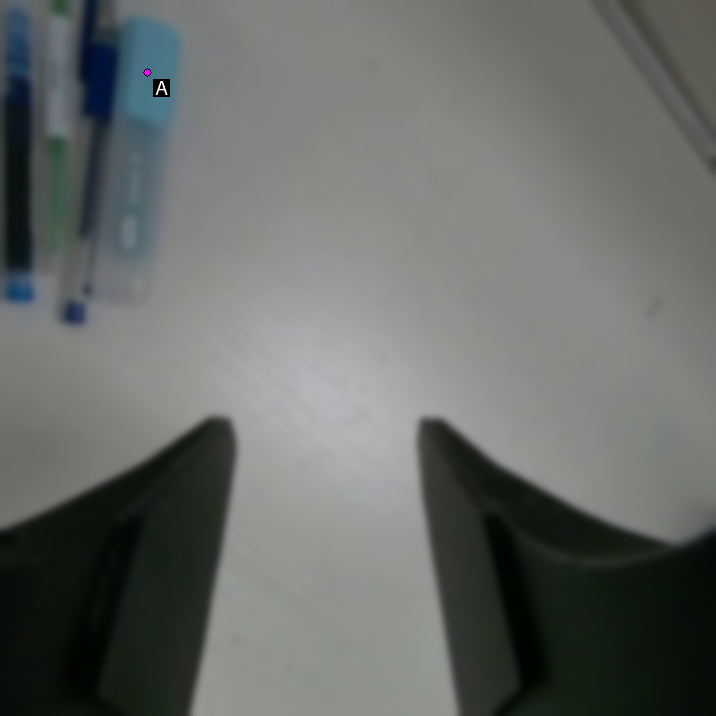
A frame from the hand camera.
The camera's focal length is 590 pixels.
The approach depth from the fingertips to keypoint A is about 0.164m.
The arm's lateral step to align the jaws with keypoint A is 0.076m left.
